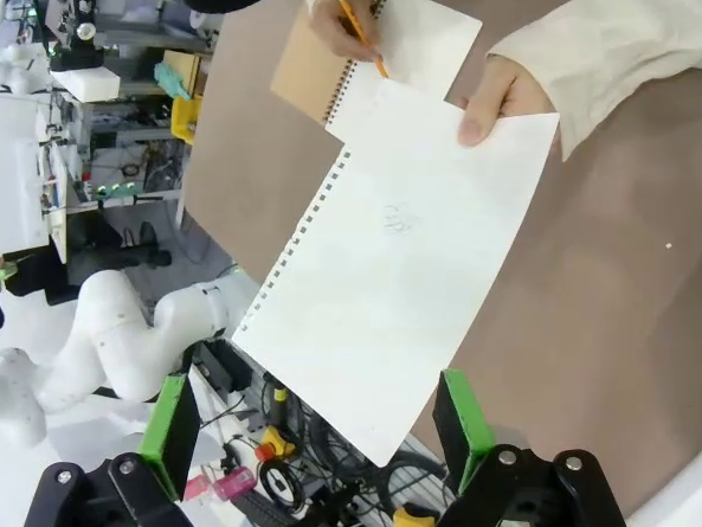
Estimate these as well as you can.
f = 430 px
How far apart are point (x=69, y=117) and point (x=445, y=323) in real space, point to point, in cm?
250.0
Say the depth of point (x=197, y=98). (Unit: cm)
208.3
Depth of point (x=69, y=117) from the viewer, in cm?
193.6
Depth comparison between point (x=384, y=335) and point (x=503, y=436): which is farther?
point (x=503, y=436)
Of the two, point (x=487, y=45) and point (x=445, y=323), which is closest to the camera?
point (x=445, y=323)
